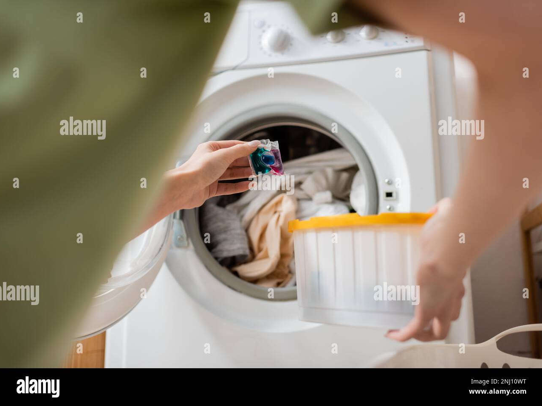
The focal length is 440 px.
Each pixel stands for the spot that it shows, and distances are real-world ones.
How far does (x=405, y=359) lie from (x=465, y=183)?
64cm

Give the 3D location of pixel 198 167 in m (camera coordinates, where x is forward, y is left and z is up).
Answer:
(0.67, 0.11, 0.05)

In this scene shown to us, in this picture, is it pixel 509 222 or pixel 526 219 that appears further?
pixel 526 219

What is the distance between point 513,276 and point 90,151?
1.43 meters

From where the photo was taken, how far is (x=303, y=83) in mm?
956

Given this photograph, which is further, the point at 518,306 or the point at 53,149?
the point at 518,306

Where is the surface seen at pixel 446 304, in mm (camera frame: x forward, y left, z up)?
(349, -138, -80)

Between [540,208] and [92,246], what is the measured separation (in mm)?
1218

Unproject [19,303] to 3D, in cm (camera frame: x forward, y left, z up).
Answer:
(21, 12, -5)

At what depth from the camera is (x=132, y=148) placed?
23cm

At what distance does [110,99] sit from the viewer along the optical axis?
8.7 inches

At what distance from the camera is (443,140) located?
2.96 ft

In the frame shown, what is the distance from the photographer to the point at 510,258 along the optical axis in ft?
4.47

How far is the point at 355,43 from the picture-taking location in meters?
0.94

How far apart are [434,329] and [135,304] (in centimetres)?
60

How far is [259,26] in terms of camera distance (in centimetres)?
100

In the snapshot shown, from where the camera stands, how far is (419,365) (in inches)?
31.6

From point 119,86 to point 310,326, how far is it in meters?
0.72

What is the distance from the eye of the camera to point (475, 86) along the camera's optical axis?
0.21 meters

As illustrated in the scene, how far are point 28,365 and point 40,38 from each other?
0.16 m
